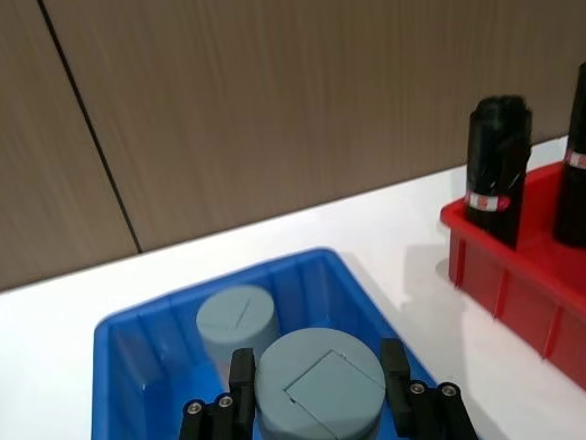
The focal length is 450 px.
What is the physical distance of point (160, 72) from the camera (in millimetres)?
416

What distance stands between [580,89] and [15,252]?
0.54 m

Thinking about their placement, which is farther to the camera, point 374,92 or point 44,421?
point 374,92

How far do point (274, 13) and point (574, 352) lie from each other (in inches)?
14.68

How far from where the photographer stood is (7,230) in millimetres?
443

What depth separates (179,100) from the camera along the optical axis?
43.4cm

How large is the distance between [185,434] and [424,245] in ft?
1.14

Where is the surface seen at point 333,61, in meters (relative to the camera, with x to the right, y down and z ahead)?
(0.042, -0.164, 0.461)

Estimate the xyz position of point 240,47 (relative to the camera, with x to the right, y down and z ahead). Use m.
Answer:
(-0.050, -0.166, 0.427)

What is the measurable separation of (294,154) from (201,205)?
11.8cm

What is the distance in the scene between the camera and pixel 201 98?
0.44m

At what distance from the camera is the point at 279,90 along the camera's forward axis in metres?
0.46

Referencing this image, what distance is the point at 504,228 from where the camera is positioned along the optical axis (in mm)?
338

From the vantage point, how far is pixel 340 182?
537mm

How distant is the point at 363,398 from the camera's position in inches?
6.45

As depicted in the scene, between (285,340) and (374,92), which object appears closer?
(285,340)

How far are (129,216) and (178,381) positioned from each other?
0.682 feet

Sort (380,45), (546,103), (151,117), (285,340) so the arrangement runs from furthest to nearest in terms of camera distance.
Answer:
(546,103) > (380,45) > (151,117) > (285,340)

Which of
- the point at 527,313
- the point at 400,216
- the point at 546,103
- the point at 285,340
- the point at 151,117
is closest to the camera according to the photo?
the point at 285,340

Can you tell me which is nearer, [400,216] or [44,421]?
[44,421]

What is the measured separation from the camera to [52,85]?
0.39m

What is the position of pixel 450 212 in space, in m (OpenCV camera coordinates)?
(0.129, -0.006, 0.362)

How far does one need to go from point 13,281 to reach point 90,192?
13.2 cm
